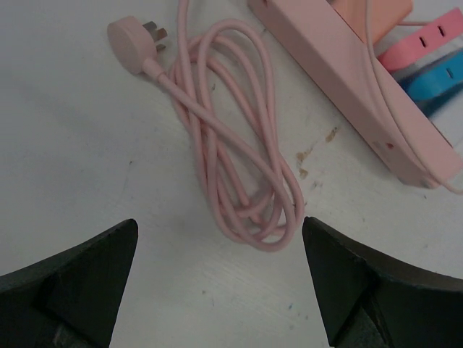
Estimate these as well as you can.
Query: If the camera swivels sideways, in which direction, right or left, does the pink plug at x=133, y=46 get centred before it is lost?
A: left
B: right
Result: A
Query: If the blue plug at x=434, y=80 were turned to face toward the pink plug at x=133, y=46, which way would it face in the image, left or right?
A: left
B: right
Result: A
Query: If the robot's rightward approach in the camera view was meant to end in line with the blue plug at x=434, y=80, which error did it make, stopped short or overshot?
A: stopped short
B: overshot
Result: A
